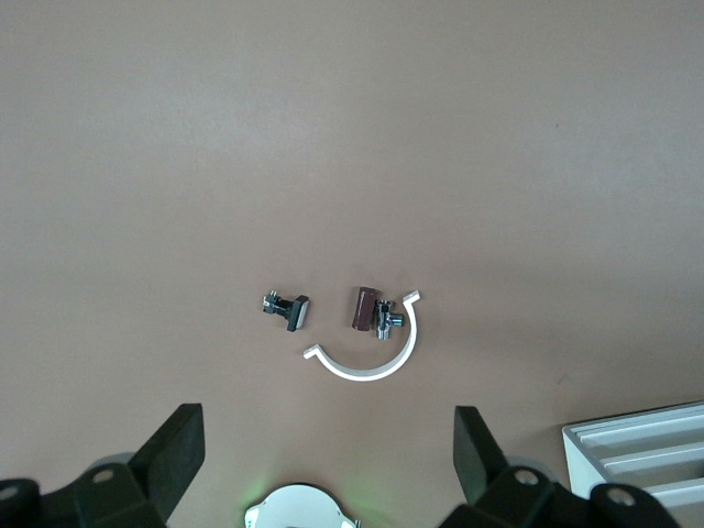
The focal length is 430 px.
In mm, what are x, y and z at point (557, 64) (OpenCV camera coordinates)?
(276, -280, 578)

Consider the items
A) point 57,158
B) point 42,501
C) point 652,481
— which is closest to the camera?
point 42,501

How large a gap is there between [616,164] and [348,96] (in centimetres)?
39.3

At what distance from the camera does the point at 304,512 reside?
0.681 m

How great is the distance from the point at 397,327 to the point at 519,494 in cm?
55.9

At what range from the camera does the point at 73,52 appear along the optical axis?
23.33 inches

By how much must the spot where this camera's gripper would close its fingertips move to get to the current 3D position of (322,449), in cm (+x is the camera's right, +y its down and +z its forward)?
(-4.4, 23.5, 53.6)

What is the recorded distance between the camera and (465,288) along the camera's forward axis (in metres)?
0.642

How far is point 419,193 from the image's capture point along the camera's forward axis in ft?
2.022

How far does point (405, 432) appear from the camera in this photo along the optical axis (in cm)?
69.0

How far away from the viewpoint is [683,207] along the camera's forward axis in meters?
0.610

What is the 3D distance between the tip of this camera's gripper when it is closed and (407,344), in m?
0.496

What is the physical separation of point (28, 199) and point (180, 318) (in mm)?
286

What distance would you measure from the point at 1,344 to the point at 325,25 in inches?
27.71

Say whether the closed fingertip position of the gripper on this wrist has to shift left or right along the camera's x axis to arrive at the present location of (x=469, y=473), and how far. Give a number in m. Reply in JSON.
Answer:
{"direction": "right", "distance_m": 0.045}

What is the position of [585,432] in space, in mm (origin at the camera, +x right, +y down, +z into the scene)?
(358, 255, 657)

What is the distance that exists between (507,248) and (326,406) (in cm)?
37.5

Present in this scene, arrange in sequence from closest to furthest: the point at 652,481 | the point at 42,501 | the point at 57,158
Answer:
1. the point at 42,501
2. the point at 652,481
3. the point at 57,158

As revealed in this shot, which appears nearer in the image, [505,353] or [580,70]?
[580,70]

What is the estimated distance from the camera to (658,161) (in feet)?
1.964

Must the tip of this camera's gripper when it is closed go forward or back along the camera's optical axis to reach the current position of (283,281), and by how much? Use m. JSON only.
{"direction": "forward", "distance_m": 0.483}

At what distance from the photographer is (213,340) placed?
669 mm

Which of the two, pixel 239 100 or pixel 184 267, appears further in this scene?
pixel 184 267

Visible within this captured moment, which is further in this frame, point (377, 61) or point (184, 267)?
point (184, 267)

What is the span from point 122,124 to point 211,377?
0.403 metres

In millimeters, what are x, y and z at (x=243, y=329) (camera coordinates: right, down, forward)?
(-174, 95, 664)

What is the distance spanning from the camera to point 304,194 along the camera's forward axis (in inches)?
24.46
